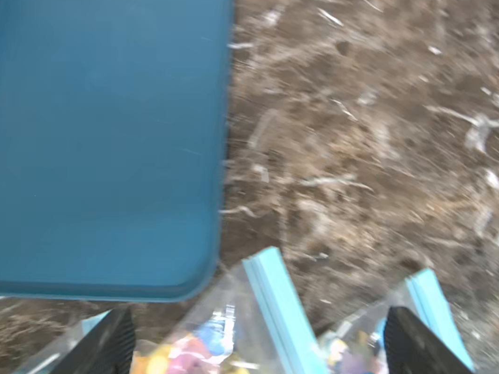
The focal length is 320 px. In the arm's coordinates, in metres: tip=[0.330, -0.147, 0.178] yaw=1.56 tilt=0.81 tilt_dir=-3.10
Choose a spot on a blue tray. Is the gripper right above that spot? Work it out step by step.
Blue tray: pixel (83, 100)
Spot straight below the gripper: (269, 289)
Error right in the picture: about -0.181 m
Error up in the picture: about 0.161 m
Picture right, in the arm's axes = (cos(yaw), sin(yaw)) = (cos(1.56), sin(1.56)) = (0.011, 1.000)
Picture up, in the arm's axes = (-sin(yaw), cos(yaw)) = (-1.000, 0.011)
Move = error right * picture right + error up * picture up = -0.181 * (0.011, 1.000) + 0.161 * (-1.000, 0.011) = (-0.163, -0.179) m
New position = tip + move = (0.330, -0.147) + (-0.163, -0.179) = (0.167, -0.326) m
Distance to move = sqrt((-0.163)^2 + (-0.179)^2) = 0.242 m
Lined up (within 0.02 m)? 0.242 >= 0.02, so no
